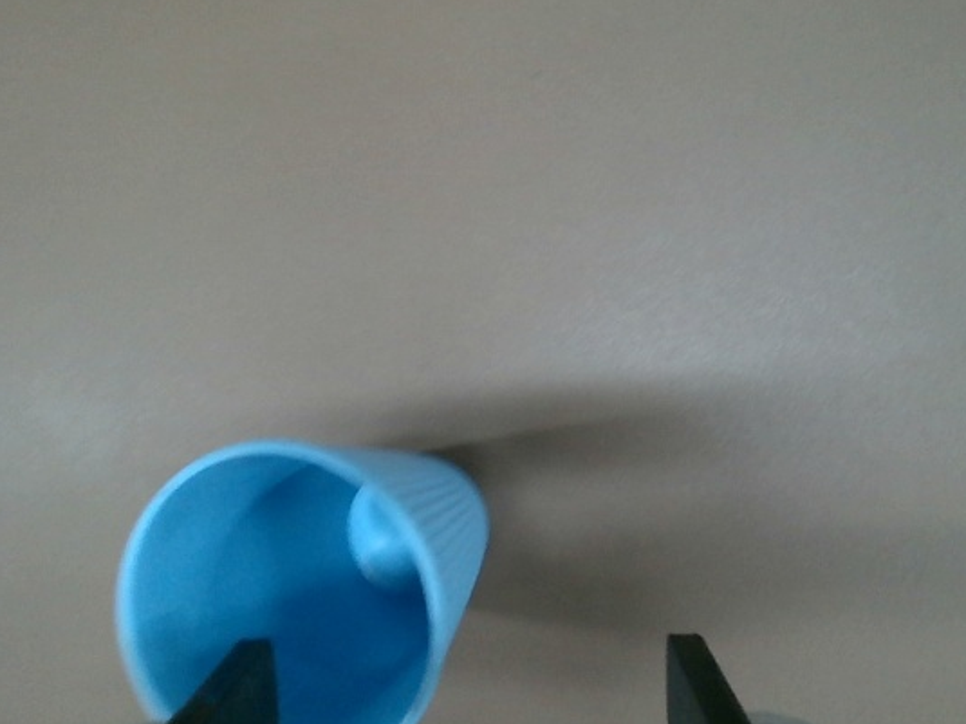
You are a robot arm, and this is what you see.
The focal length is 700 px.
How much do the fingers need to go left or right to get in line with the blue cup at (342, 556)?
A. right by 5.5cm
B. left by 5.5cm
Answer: B. left by 5.5cm
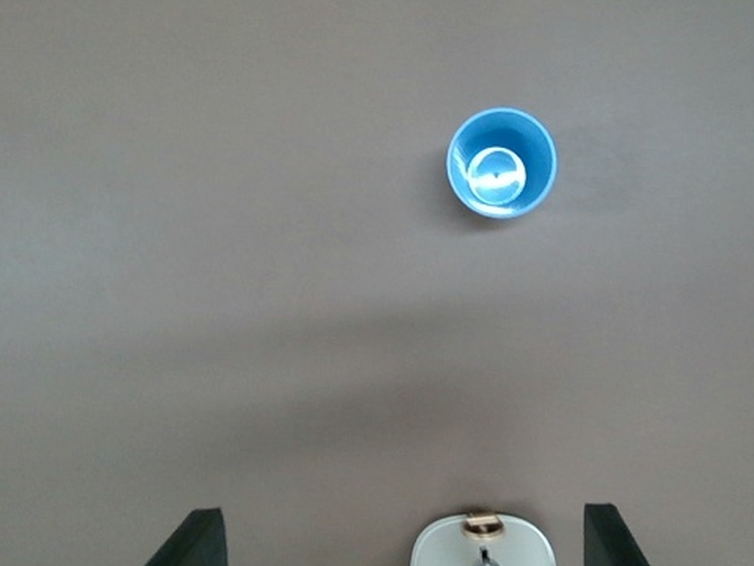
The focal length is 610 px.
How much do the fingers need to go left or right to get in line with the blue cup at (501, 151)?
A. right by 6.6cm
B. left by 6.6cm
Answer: A. right by 6.6cm
